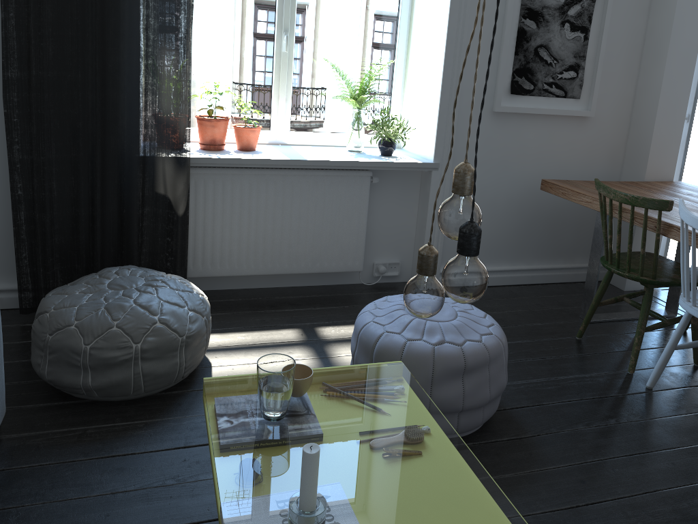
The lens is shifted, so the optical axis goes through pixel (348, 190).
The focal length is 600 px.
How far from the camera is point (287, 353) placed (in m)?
2.68

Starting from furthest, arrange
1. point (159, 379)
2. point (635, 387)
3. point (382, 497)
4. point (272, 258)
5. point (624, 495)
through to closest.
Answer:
point (382, 497) > point (272, 258) > point (635, 387) > point (159, 379) > point (624, 495)

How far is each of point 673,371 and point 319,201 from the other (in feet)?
6.27

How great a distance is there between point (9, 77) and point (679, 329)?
120 inches

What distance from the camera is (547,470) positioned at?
6.65 ft

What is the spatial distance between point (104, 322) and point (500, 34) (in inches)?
99.0

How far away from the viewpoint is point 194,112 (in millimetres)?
3450

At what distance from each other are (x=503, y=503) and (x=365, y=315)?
24.8 ft

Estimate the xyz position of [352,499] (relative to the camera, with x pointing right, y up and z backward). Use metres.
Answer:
(0.05, -4.98, -9.69)

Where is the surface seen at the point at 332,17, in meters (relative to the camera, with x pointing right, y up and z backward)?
(-0.10, 1.03, -3.56)

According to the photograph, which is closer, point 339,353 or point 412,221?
point 339,353

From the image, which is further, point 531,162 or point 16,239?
point 531,162

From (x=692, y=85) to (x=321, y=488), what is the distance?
8.69 metres

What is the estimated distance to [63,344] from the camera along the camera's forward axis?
6.93ft

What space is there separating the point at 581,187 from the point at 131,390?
8.05ft

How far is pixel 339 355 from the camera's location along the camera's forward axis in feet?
8.87

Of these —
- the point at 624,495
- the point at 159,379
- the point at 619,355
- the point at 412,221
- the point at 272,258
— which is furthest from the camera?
the point at 412,221

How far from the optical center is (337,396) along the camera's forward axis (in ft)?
33.3

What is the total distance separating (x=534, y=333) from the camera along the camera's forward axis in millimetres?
3091

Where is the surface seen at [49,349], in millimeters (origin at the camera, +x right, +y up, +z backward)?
(-1066, -566, -2136)

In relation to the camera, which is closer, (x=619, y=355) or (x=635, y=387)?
(x=635, y=387)

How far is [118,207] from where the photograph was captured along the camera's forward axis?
286 cm

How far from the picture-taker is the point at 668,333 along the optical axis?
126 inches
